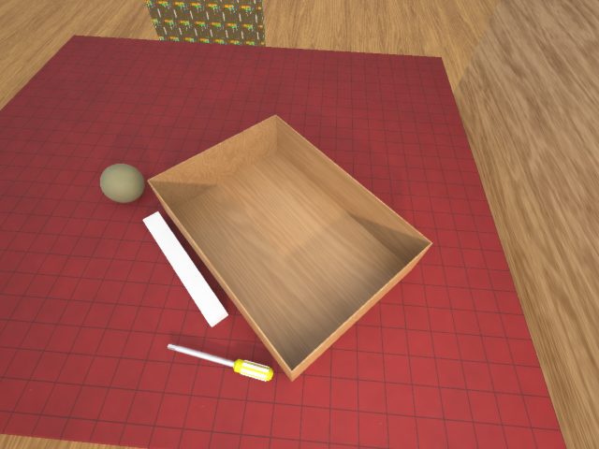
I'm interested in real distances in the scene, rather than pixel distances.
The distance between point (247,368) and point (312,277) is 5.2 in.
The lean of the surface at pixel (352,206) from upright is 0°.
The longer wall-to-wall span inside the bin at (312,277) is 11.4 in.
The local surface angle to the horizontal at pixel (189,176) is 90°.
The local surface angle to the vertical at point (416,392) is 90°.
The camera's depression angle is 57°.
